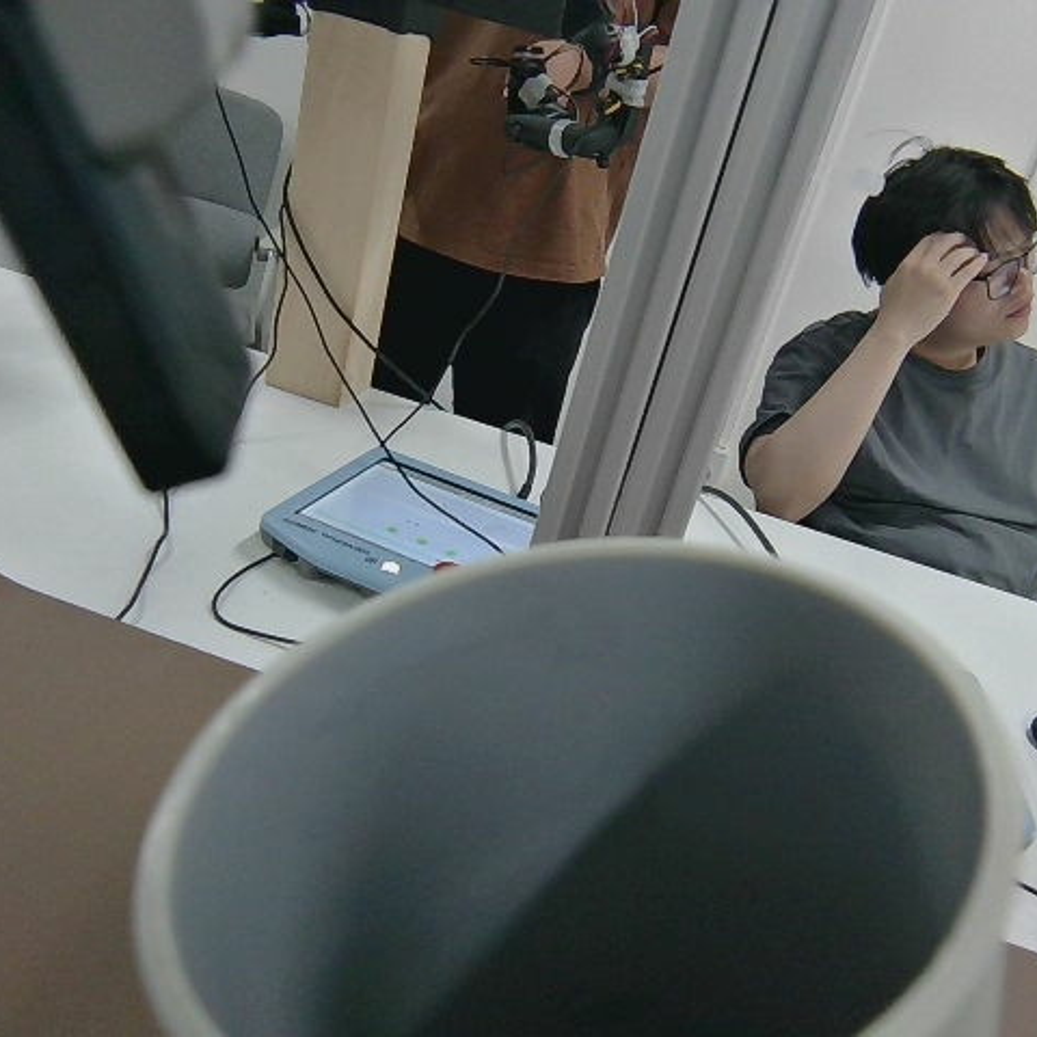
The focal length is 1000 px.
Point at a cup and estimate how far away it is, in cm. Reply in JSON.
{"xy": [590, 787], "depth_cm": 14.7}
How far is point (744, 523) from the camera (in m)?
1.120
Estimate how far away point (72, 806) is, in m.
0.425
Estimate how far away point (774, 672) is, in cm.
13.3
